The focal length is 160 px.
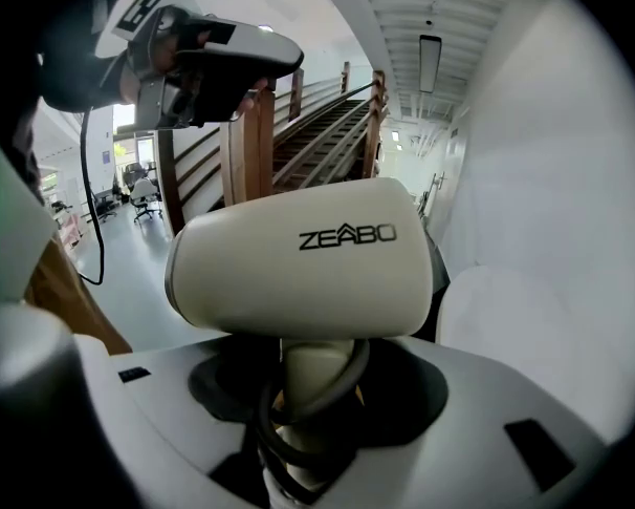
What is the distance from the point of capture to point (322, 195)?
63 mm

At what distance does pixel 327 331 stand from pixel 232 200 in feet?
2.31

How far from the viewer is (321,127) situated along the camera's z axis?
235.7 centimetres

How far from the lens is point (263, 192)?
2.061 feet

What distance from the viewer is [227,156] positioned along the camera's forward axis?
1.697 feet

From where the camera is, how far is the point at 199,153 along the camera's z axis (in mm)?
1370

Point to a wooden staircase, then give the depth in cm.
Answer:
[297,126], 69.5 cm

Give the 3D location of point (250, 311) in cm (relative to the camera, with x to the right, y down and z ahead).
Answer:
(-2.8, 2.4, 6.2)

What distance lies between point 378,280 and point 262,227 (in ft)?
0.16

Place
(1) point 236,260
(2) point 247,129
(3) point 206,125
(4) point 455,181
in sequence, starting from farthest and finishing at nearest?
(4) point 455,181
(3) point 206,125
(2) point 247,129
(1) point 236,260

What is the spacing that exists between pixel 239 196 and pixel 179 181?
4.967 ft

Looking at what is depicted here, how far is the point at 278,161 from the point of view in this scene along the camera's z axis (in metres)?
2.03

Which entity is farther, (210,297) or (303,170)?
(303,170)

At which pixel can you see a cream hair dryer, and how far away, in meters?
(297, 272), 0.056 meters

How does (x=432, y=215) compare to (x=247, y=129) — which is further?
(x=432, y=215)

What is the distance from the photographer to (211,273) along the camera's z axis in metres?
0.06

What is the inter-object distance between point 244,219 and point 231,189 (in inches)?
26.04

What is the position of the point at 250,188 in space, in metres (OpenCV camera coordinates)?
(-0.263, -0.261, 0.576)

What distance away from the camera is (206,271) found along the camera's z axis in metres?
0.06
